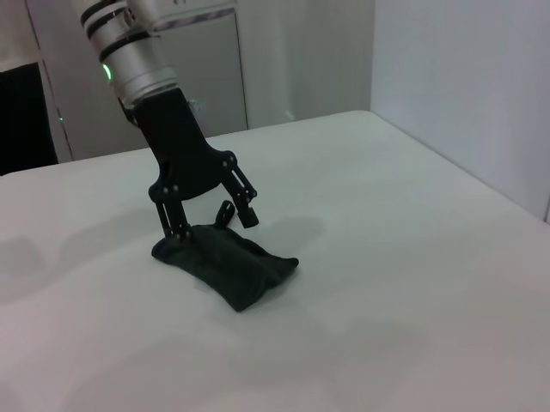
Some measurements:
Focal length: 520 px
Which one is closer up, point (265, 64) or point (497, 256)? point (497, 256)
Would point (445, 374) be more than 84 cm from the camera in this shot? Reply YES or NO. NO
Range to point (131, 84)? (Unit: cm) No need to be exact. about 40 cm
Please tell me whether point (21, 178) or point (511, 259) is farther from the camera. point (21, 178)
the depth at point (496, 301)? (Unit: cm) No need to be exact. about 47 cm
how far away is point (265, 64) from point (445, 374)
(Unit: cm) No need to be exact. about 143 cm
Can you measure point (21, 178) to point (511, 259)? (Unit: cm) No need to be exact. about 61 cm
